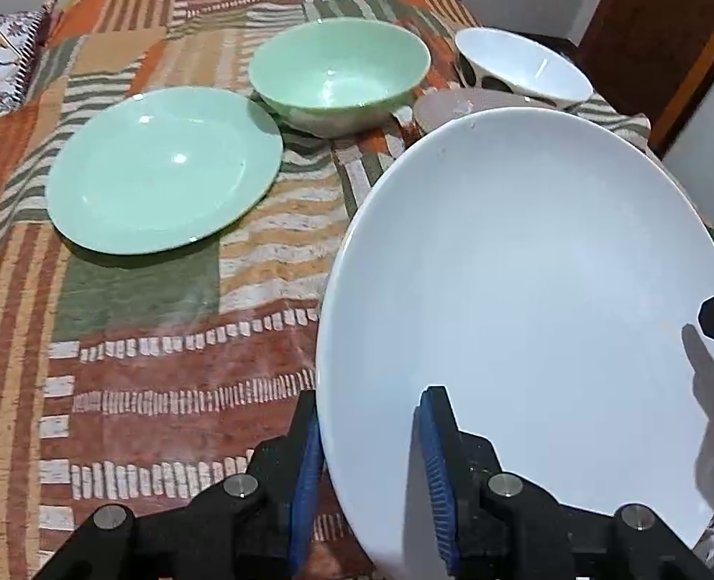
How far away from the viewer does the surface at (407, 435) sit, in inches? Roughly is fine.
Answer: The surface at (407, 435) sits about 5 inches away.
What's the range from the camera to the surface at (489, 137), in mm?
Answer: It's about 142 millimeters away.
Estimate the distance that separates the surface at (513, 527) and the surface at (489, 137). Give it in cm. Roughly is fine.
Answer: Approximately 12 centimeters.
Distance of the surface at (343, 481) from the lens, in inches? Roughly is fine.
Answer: It's roughly 4 inches from the lens.
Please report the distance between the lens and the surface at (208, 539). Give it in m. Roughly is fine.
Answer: 0.06 meters.
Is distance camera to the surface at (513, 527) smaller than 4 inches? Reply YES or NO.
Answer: YES
